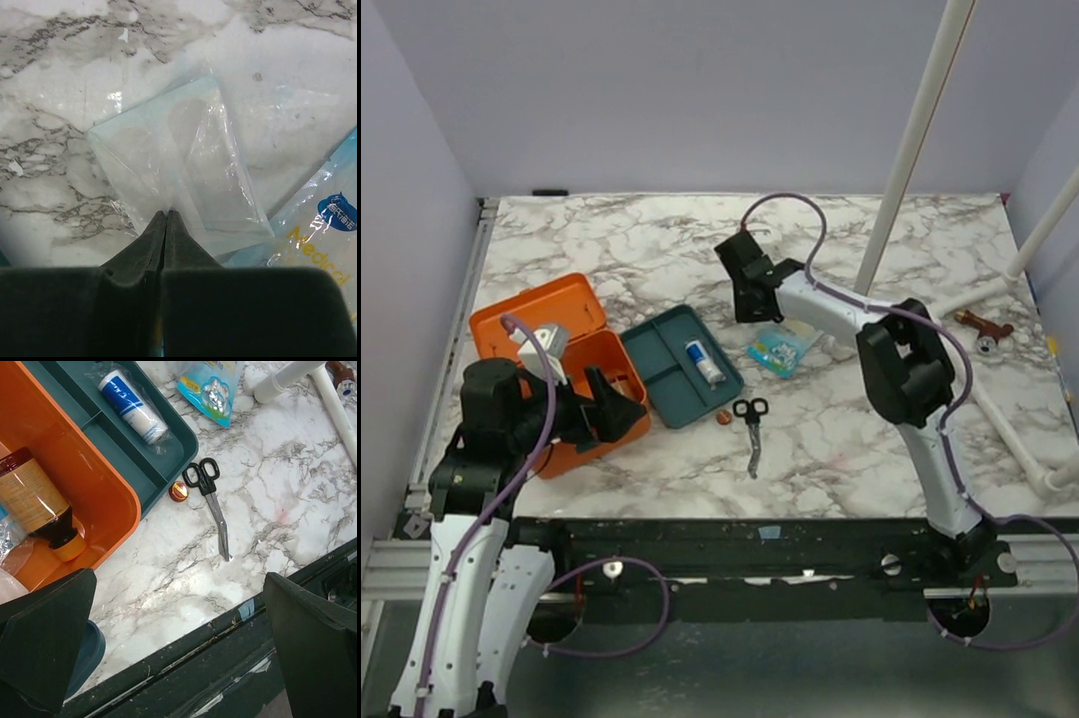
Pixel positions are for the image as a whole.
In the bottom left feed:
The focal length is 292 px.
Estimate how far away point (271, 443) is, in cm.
49.4
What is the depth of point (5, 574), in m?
0.24
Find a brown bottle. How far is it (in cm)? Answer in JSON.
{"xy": [27, 495], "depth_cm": 22.9}
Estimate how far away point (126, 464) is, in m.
0.34
